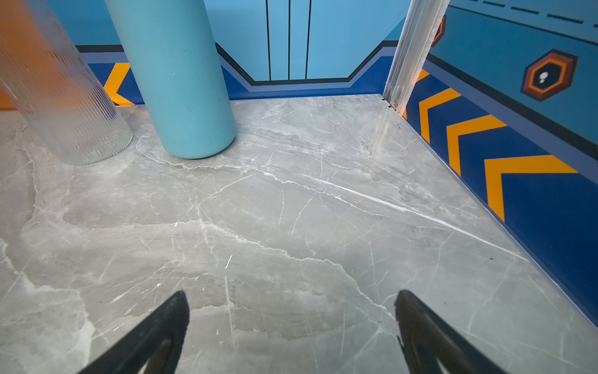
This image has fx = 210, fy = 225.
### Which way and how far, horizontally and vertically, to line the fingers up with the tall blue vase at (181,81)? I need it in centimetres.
left: 10.9, then up: 7.6

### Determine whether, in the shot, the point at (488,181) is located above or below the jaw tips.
above

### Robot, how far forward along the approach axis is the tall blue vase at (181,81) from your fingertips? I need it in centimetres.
17.1

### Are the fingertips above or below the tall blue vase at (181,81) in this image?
below

